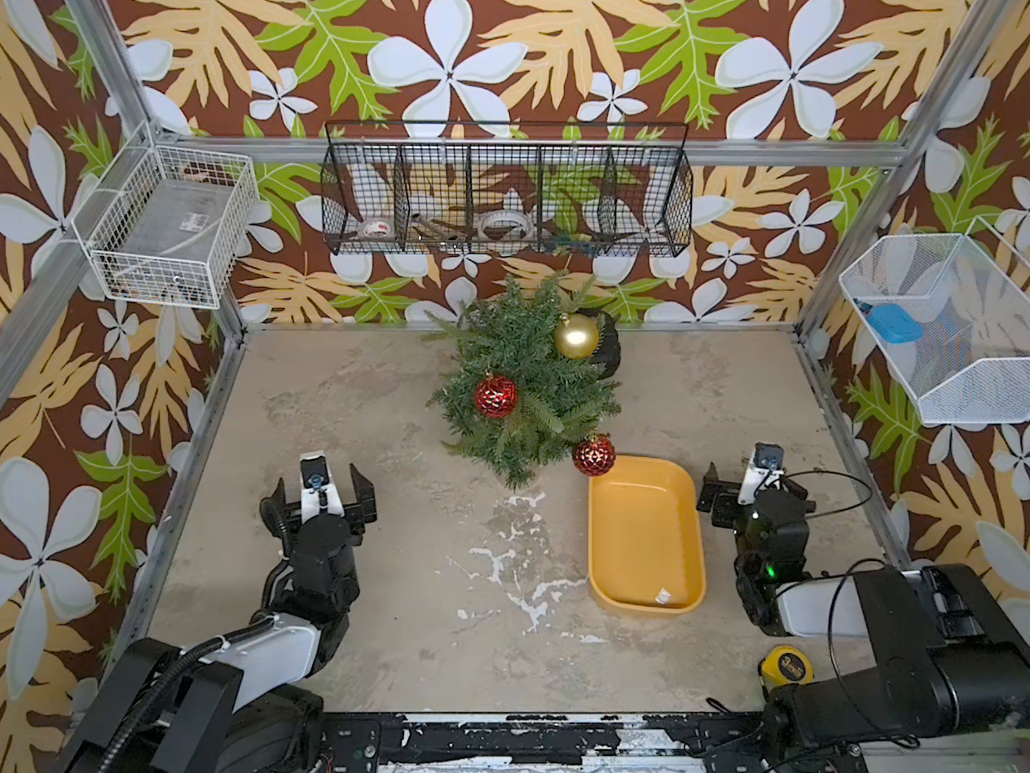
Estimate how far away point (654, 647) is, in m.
0.842
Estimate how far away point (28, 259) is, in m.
0.702
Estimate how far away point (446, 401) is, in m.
0.811
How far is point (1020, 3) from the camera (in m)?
0.769
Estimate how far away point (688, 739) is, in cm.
76.4
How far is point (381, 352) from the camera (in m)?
1.188
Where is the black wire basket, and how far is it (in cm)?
(625, 187), 99.1 cm
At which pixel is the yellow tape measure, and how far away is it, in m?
(784, 664), 0.803 m
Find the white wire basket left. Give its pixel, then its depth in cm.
(167, 225), 87.0 cm
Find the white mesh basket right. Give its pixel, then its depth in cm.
(997, 339), 79.1 cm
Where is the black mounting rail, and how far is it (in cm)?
(710, 745), 75.6 cm
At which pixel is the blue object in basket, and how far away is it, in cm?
(895, 323), 87.1 cm
